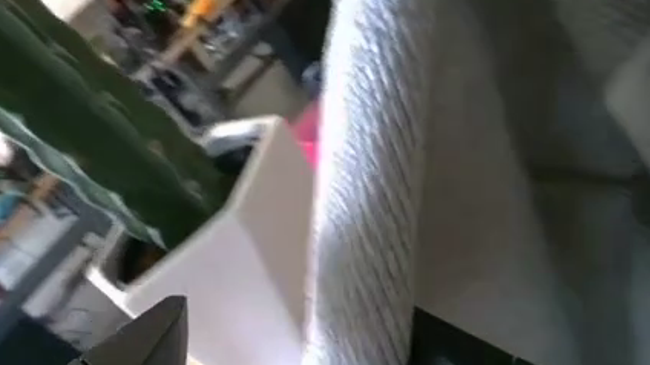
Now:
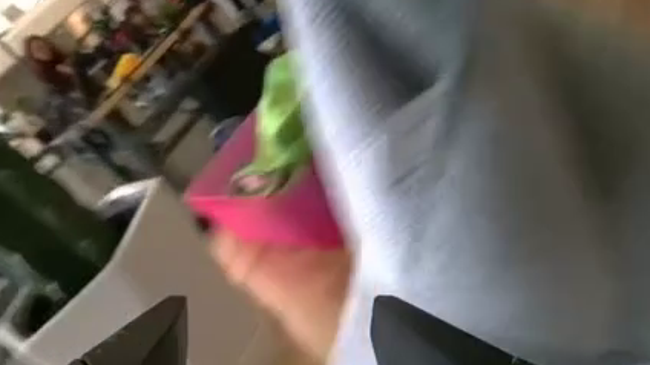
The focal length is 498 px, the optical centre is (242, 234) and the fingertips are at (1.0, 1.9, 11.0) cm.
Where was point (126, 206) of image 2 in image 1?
[235, 145]
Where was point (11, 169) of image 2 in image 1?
[113, 95]
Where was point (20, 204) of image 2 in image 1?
[126, 136]
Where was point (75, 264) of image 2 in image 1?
[180, 208]
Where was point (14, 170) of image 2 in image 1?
[116, 97]
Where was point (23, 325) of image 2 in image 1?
[116, 269]
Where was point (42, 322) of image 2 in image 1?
[141, 269]
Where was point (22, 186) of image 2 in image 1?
[127, 116]
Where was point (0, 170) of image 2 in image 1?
[101, 96]
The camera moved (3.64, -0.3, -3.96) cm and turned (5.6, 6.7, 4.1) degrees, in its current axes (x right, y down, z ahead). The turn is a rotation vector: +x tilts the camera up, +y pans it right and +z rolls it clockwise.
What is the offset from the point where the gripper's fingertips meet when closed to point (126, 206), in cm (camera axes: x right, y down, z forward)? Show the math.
Same point in image 1: (235, 145)
Lens distortion: small
With the camera's turn undone = (235, 145) rotated by (-5.6, -6.7, -4.1) degrees = (172, 197)
Disparity in x = 172 - 126 = 46 px
Pixels from centre = 172 - 242 = -70 px
Depth = (focal length * move right - pixels from centre * move ahead) / disparity = (498 * 3.64 - (-70) * (-3.96)) / 46 = (1812.72 - 277.2) / 46 = 1535.52 / 46 = 33.4 cm
Right of the camera = (x - centre x) * depth / focal length = (126 - 242) * 33.4 / 498 = -7.8 cm
Down from the camera = (y - centre y) * depth / focal length = (206 - 234) * 33.4 / 498 = -1.9 cm
From the fingertips = (right, down, depth) - fingertips = (-7.8, -1.9, 33.4) - (1.0, 1.9, 11.0) = (-8.8, -3.8, 22.4) cm
Would closing now pinch that exact spot? no
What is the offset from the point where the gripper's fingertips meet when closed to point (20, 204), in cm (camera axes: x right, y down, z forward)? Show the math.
Same point in image 1: (126, 136)
Lens distortion: small
With the camera's turn undone = (126, 136) rotated by (-5.6, -6.7, -4.1) degrees = (59, 194)
Disparity in x = 59 - 20 = 39 px
Pixels from centre = 59 - 242 = -183 px
Depth = (focal length * move right - pixels from centre * move ahead) / disparity = (498 * 3.64 - (-183) * (-3.96)) / 39 = (1812.72 - 724.68) / 39 = 1088.04 / 39 = 27.9 cm
Right of the camera = (x - centre x) * depth / focal length = (20 - 242) * 27.9 / 498 = -12.4 cm
Down from the camera = (y - centre y) * depth / focal length = (204 - 234) * 27.9 / 498 = -1.7 cm
From the fingertips = (right, down, depth) - fingertips = (-12.4, -1.7, 27.9) - (1.0, 1.9, 11.0) = (-13.4, -3.6, 16.9) cm
Would closing now pinch that exact spot? no
